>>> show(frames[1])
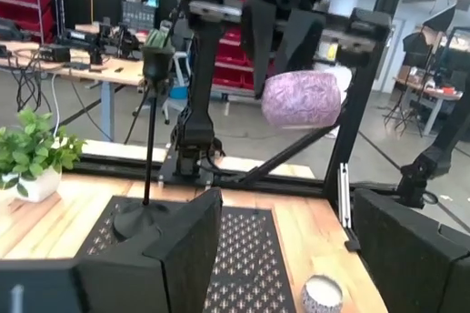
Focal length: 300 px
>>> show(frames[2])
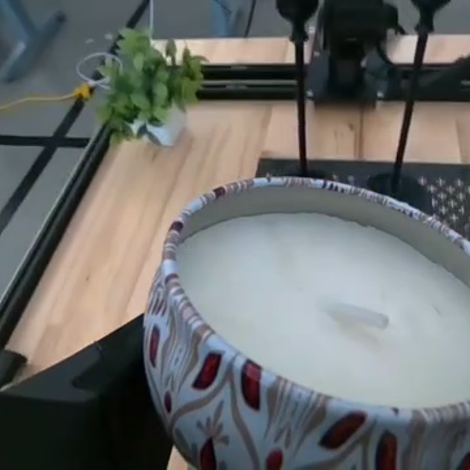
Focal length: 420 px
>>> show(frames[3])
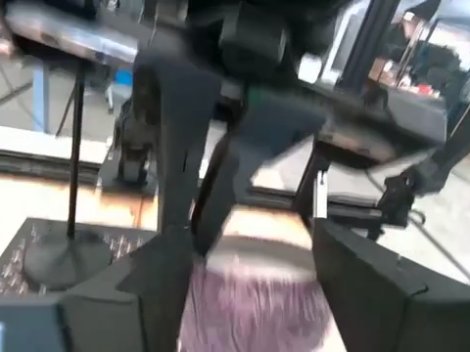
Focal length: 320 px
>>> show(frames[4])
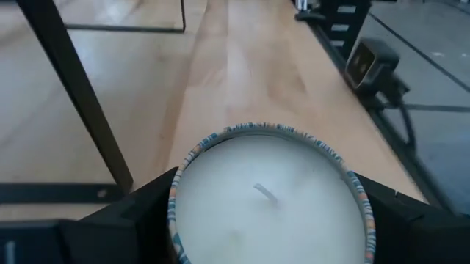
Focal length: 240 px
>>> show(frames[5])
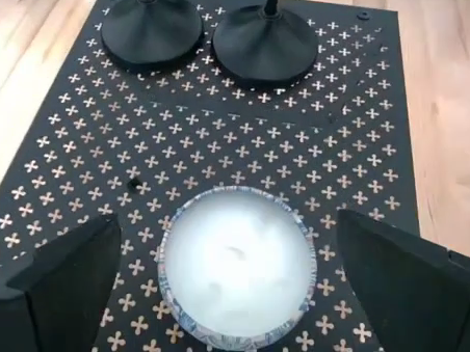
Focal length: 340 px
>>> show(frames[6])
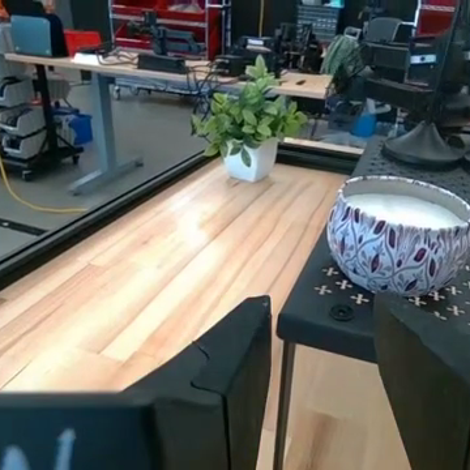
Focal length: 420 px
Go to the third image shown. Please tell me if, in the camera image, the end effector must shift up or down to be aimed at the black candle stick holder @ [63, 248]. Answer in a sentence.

Head down to aim at the black candle stick holder @ [63, 248].

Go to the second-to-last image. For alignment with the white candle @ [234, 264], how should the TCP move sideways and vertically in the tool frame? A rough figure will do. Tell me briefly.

3 millimetres right and 27 millimetres down, then it's aligned.

